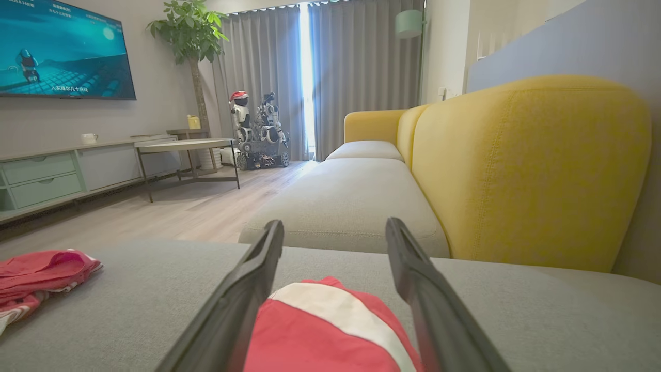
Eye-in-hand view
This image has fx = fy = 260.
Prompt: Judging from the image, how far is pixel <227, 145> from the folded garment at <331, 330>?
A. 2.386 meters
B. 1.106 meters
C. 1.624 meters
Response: A. 2.386 meters

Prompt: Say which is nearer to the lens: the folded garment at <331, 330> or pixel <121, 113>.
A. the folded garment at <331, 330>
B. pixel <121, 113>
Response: A. the folded garment at <331, 330>

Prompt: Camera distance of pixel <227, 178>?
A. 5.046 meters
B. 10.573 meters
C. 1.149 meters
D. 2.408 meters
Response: D. 2.408 meters

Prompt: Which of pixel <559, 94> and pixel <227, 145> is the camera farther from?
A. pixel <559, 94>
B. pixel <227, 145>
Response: B. pixel <227, 145>

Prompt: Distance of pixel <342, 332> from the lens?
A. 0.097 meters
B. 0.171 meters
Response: B. 0.171 meters

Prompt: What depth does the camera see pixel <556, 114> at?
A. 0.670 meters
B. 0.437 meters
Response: B. 0.437 meters

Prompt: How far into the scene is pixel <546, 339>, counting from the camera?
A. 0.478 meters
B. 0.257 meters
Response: B. 0.257 meters

